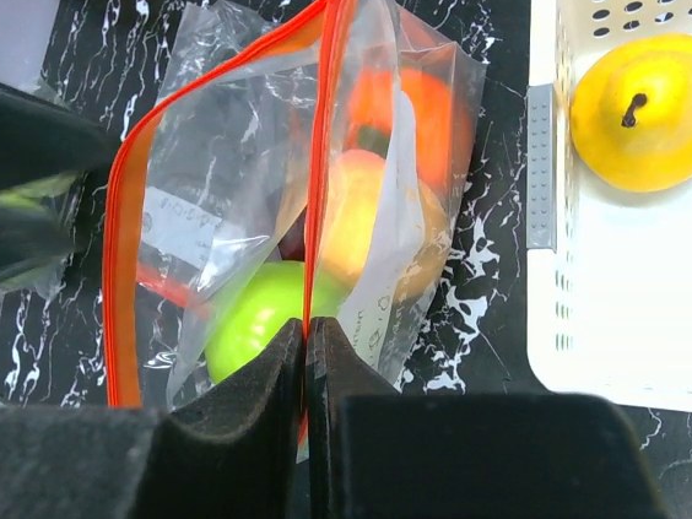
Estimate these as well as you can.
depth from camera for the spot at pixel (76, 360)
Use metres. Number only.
0.492

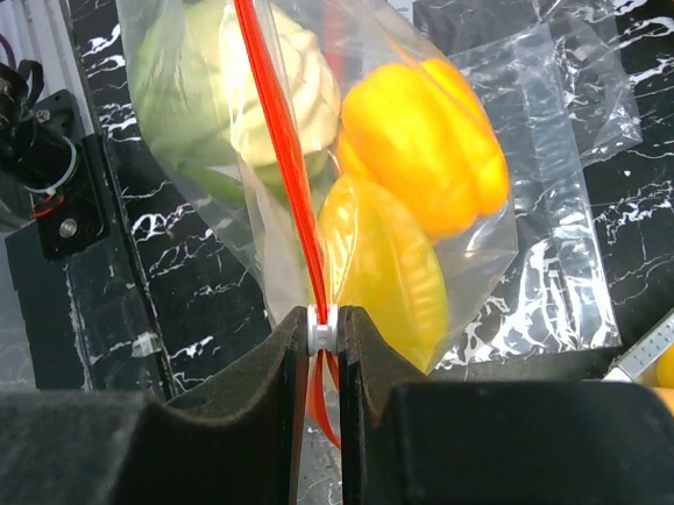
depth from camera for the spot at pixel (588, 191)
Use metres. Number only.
0.360

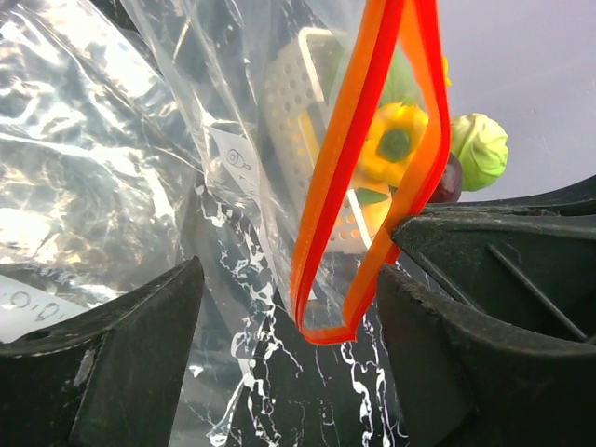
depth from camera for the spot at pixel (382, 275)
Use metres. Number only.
0.141

